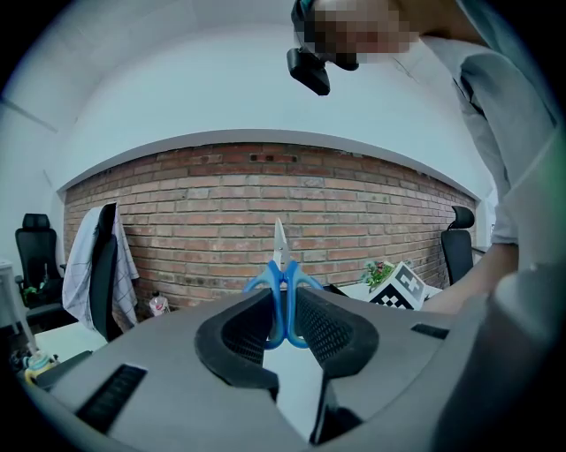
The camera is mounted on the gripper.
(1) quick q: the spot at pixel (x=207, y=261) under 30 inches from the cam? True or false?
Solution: True.
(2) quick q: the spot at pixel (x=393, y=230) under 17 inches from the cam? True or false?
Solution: False.
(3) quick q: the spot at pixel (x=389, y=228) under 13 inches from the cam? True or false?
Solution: False.
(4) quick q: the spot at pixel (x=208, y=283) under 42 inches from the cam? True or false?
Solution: True.
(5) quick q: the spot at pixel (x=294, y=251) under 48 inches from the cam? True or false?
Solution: True.
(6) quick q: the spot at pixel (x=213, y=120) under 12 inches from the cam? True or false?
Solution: False.
